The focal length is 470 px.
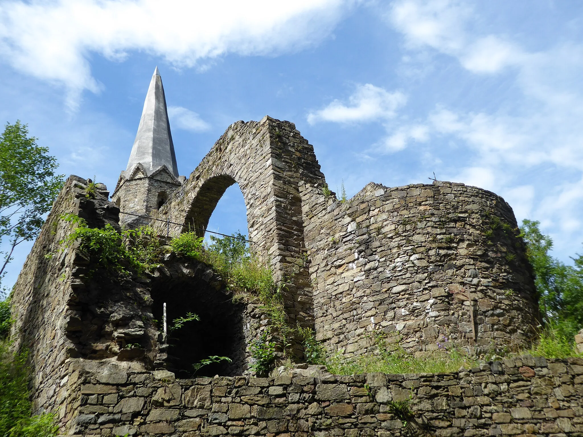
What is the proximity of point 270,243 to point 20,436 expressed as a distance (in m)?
5.25

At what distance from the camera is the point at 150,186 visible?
24.9 meters

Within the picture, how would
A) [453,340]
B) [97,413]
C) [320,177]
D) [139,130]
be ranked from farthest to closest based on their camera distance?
[139,130]
[320,177]
[453,340]
[97,413]

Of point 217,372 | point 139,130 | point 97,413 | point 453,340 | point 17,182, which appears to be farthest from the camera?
point 139,130

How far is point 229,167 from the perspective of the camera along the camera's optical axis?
1214 cm

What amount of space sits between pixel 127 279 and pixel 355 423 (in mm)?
4006

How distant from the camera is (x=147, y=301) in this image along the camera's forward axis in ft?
24.2

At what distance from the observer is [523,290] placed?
7.93 m

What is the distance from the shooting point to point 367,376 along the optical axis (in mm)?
6180

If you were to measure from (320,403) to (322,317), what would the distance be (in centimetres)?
299

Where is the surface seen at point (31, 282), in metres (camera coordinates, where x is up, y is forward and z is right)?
(-1.35, 9.86, -5.46)

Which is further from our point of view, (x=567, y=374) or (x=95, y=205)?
(x=95, y=205)

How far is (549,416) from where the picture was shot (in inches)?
231

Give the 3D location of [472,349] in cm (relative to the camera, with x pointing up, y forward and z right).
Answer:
(-195, 698, 270)

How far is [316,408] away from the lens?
5.86 meters

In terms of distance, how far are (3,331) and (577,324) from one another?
1205cm

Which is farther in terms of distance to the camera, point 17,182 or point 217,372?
point 17,182

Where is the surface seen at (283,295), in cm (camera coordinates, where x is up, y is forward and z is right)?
(-145, 889, -15)

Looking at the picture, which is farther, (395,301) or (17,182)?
(17,182)

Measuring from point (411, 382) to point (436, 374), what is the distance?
0.36m

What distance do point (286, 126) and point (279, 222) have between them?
270cm

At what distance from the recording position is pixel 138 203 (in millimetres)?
24578

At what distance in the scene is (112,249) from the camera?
7.32 meters
